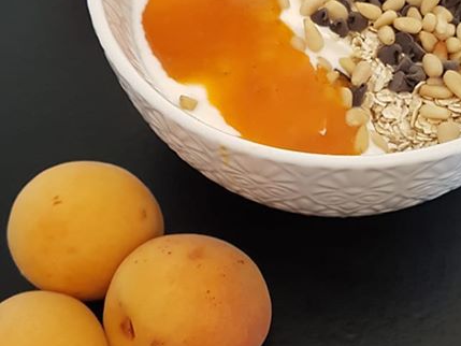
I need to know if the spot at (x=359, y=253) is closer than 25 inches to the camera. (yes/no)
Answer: yes
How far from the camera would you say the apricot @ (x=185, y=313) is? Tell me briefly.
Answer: Depth: 13.9 inches.
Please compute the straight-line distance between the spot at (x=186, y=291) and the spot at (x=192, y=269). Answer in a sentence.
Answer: It's about 0.3 inches.
